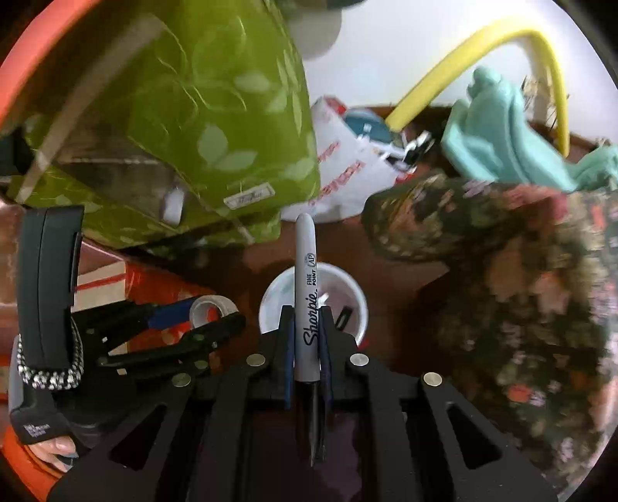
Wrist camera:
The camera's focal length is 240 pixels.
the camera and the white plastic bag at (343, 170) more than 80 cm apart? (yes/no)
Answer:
No
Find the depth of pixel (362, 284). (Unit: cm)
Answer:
Around 58.3 cm
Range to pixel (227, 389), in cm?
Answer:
Around 6.3 cm
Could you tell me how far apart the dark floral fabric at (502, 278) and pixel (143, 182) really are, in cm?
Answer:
Around 38.8 cm
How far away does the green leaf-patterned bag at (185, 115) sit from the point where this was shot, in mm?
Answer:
Around 149 mm
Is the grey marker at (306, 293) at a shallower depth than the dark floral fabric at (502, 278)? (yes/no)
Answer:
Yes
